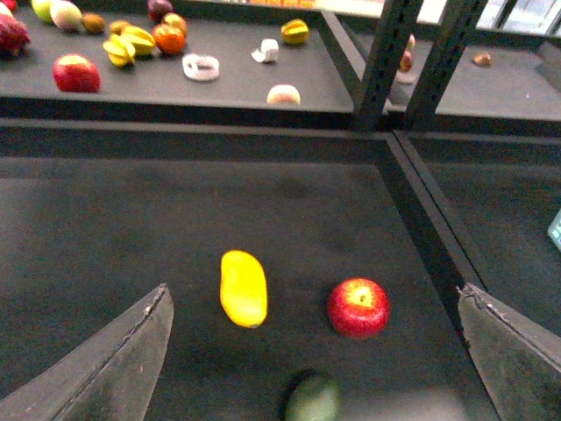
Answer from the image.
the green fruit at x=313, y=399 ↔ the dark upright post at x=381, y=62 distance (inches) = 22.2
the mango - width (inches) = 2.5
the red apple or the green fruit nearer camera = green fruit
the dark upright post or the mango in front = mango
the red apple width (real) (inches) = 3.2
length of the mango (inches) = 4.2
